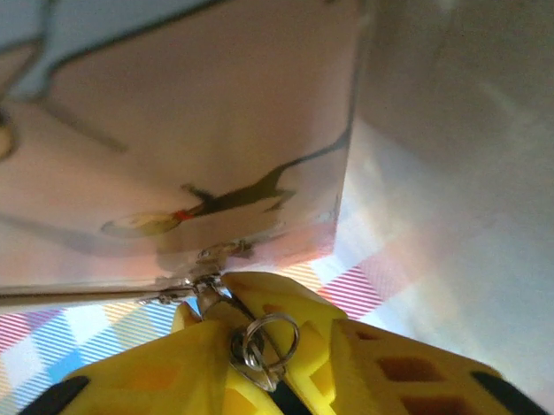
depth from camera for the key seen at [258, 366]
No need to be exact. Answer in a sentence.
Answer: It's about 10 centimeters away.
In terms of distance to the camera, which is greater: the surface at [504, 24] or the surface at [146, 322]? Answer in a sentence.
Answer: That would be the surface at [146, 322].
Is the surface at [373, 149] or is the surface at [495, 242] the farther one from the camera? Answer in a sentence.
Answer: The surface at [373, 149] is farther.
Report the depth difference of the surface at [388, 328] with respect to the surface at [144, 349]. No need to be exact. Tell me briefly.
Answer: Estimated 60 centimeters.
